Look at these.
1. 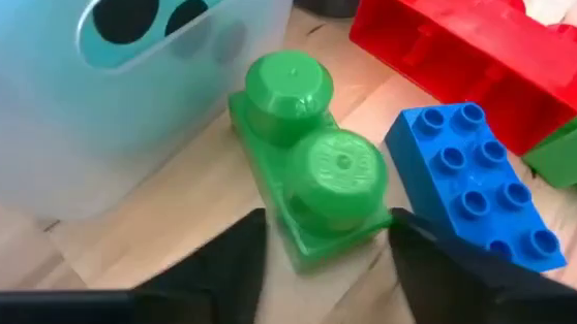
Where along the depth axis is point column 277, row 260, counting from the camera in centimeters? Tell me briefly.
About 11.0 cm from the camera.
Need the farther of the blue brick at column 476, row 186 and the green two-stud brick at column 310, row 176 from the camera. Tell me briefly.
The blue brick, by depth.
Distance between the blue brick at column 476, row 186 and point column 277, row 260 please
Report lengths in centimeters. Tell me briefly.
approx 7.0 cm
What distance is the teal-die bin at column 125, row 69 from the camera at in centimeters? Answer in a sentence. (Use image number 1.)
It's roughly 8.3 cm from the lens.
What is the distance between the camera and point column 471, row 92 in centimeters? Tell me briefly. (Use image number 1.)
Somewhere near 13.7 cm.
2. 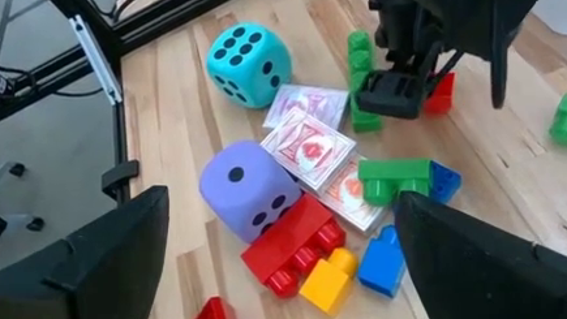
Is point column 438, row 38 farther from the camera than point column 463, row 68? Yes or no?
no
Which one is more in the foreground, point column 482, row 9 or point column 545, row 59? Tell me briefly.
Point column 482, row 9.
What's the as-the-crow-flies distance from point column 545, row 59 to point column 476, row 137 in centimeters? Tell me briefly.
11.8 cm
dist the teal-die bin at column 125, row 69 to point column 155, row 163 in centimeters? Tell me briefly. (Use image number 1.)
Roughly 4.3 cm in a straight line.
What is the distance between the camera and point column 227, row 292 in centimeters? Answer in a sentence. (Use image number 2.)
Point column 227, row 292 sits about 45.0 cm away.
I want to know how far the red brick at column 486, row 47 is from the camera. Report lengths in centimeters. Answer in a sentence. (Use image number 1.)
It's about 12.4 cm away.
